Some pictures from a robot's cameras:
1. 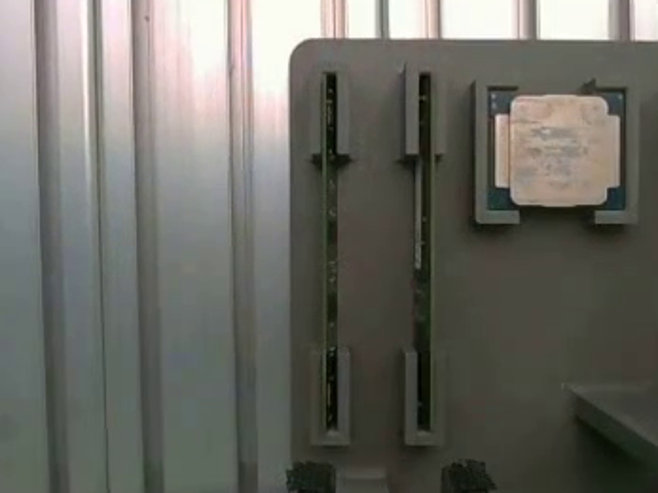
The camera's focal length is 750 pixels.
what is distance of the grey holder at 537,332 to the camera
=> 30.1 cm.
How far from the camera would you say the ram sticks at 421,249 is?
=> 29.0 cm.
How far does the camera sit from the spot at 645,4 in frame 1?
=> 30.8 cm.
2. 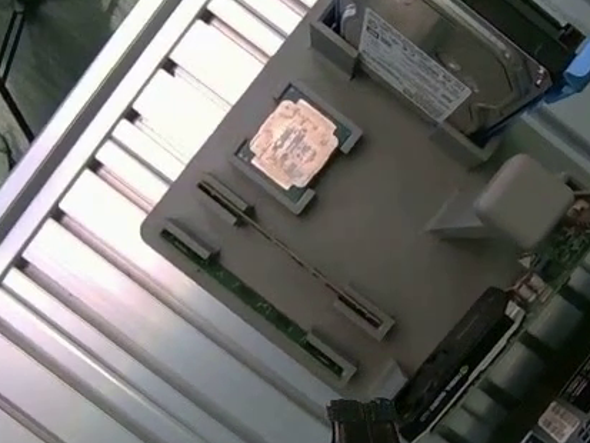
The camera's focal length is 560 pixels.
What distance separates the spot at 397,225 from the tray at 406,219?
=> 0.6 cm.
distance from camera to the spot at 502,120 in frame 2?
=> 27.4 cm.
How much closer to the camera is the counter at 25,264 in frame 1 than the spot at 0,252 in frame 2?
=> 6.1 cm.
